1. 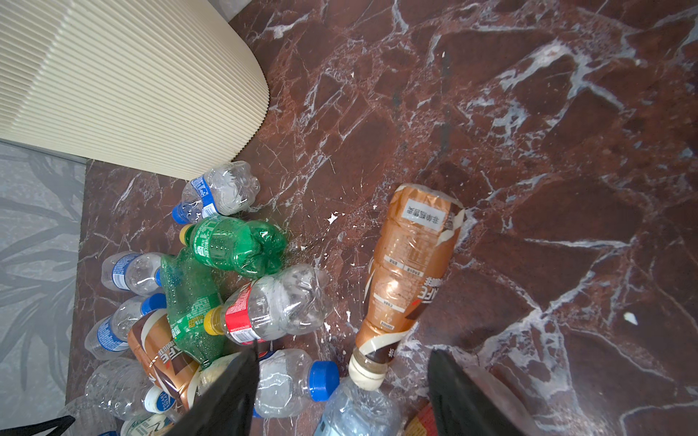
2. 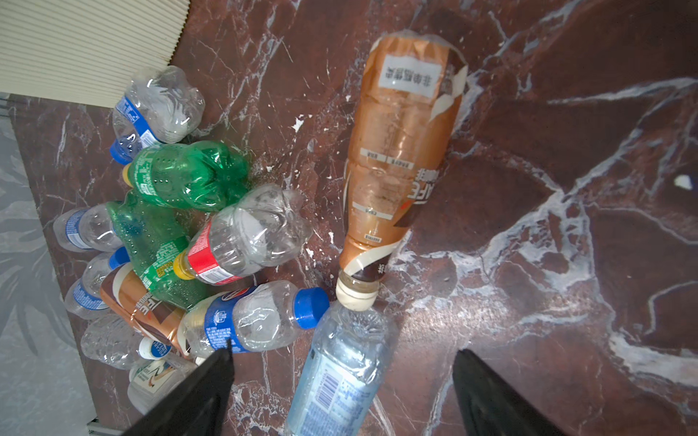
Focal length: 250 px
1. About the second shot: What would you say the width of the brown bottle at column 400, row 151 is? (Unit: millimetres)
Approximately 53 millimetres.
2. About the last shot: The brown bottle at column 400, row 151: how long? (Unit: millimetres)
Estimated 164 millimetres.
